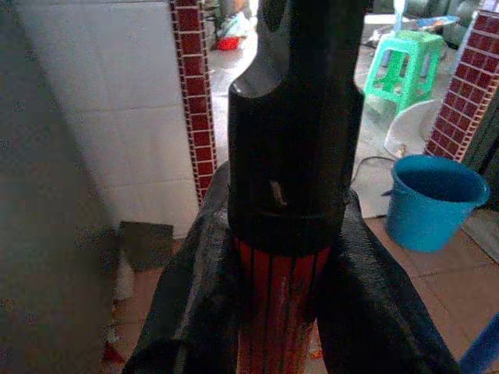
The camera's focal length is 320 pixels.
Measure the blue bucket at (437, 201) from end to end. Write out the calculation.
Real size: about 28.2 cm
Edges: (432, 251), (443, 158)
Apparent size = sqrt((443 - 432)^2 + (251 - 158)^2) = 94 px
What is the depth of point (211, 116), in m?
0.78
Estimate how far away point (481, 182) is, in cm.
87.1
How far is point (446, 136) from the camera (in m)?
1.05
